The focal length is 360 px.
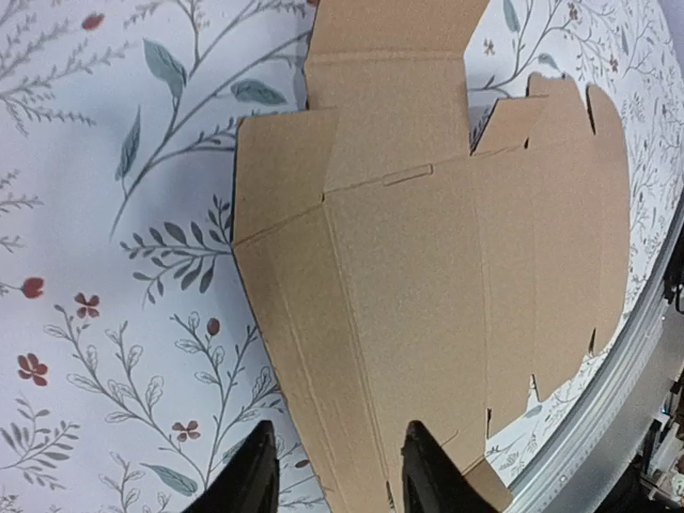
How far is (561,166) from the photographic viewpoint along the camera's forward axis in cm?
21.8

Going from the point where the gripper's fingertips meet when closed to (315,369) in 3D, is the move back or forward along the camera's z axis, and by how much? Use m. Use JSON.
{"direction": "forward", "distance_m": 0.072}

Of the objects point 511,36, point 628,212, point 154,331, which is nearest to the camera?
point 154,331

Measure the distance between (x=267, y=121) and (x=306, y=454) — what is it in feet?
0.537

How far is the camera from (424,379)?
198 millimetres

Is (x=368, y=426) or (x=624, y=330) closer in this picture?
(x=368, y=426)

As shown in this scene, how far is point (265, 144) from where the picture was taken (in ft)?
0.438

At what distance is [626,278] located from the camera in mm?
301

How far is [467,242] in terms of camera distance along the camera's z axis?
191 mm

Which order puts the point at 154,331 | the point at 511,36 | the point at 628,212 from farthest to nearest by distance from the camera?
the point at 628,212, the point at 511,36, the point at 154,331

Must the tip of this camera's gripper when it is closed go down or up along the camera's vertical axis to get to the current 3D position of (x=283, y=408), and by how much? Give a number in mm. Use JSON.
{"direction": "down", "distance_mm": 27}

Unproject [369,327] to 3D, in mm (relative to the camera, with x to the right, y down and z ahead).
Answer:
(15, 37, 173)

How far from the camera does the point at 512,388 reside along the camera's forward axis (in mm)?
242

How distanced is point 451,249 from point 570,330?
0.173 metres

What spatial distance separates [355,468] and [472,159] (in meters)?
0.188

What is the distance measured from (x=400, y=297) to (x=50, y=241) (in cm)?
16.1

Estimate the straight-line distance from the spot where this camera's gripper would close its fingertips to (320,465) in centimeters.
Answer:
10.6

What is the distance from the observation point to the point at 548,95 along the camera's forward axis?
20.3cm

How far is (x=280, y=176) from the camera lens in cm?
14.0

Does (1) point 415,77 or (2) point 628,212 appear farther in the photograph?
(2) point 628,212

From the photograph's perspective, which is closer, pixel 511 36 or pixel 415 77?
pixel 415 77

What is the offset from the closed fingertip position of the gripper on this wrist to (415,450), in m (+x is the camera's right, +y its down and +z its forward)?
(0.019, -0.002, -0.012)

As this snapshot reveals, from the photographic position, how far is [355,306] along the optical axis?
167 mm

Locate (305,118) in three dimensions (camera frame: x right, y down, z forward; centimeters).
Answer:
(-1.4, -5.3, 13.9)

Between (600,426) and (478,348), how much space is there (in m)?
0.348

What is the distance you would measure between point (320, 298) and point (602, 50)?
315 mm

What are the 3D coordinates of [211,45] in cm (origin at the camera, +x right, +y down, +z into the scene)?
(-5.2, -8.3, 12.5)
